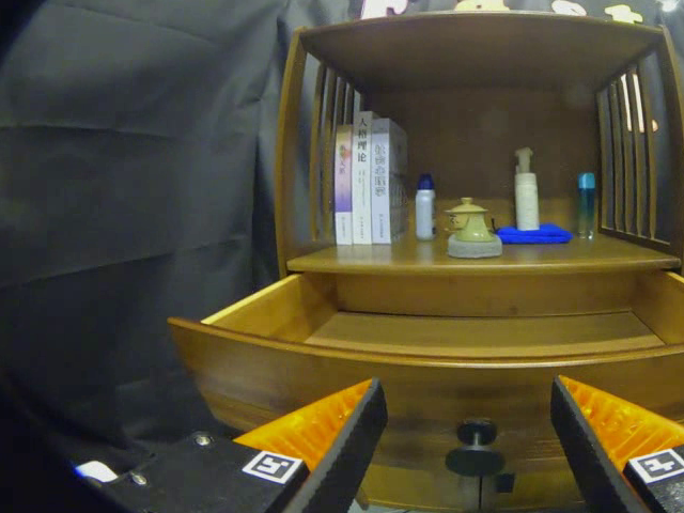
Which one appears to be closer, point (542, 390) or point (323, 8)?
point (542, 390)

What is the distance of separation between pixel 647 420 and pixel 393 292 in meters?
0.446

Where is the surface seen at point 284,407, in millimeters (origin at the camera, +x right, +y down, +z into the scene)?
(-53, 130, 246)

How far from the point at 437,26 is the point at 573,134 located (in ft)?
1.388

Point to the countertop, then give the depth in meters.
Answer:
(586,257), 0.366 meters

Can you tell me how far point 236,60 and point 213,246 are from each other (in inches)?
28.48

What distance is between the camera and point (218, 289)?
1.028 metres

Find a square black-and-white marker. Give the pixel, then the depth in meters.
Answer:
[271,467], 0.079 meters

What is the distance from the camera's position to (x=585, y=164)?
1.873 feet

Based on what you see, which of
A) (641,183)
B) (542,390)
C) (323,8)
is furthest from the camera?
(323,8)

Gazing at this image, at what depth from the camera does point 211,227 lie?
101.2 cm

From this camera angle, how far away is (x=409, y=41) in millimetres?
423

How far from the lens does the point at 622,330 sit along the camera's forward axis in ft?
1.108

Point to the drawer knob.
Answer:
[476, 432]

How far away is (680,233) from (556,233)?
0.222 meters

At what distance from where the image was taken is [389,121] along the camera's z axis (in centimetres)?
56.1

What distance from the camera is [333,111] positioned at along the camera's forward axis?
573mm

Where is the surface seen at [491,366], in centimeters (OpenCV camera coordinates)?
(7.7, 7.1, 17.1)

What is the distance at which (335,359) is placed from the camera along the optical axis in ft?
0.694

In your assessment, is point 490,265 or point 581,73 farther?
point 581,73
